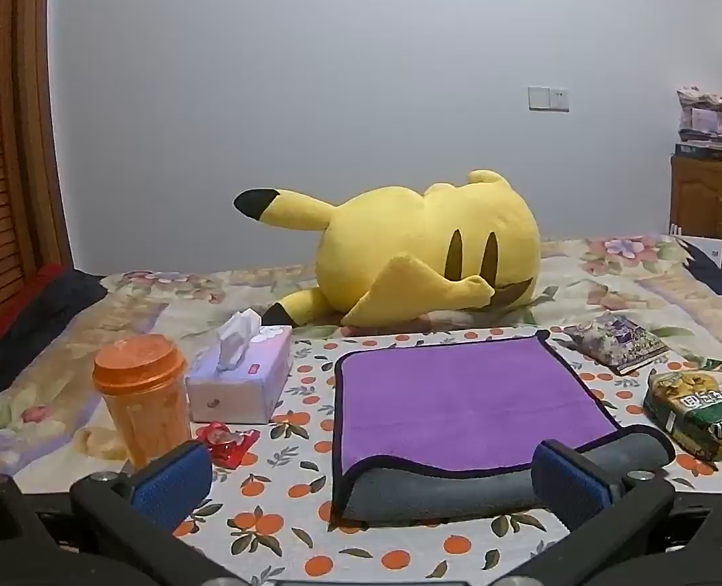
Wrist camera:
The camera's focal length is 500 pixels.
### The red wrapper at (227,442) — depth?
0.47 m

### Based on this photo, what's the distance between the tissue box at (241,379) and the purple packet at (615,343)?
0.48 m

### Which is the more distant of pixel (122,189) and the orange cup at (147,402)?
pixel (122,189)

